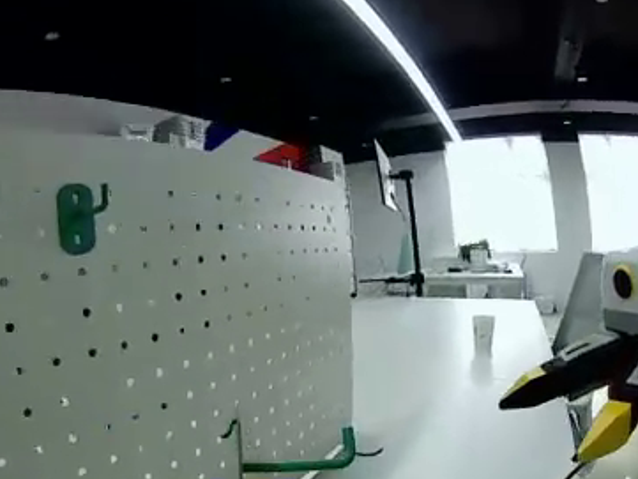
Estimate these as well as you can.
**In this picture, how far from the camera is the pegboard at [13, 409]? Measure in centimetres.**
~13.9 centimetres

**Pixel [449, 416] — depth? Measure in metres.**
~0.563 metres

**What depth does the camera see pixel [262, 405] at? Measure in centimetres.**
~33.2 centimetres

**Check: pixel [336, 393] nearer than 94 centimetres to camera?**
Yep

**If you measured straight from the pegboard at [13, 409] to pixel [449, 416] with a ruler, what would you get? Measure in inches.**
~24.3 inches

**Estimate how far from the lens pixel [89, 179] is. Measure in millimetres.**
~203 millimetres

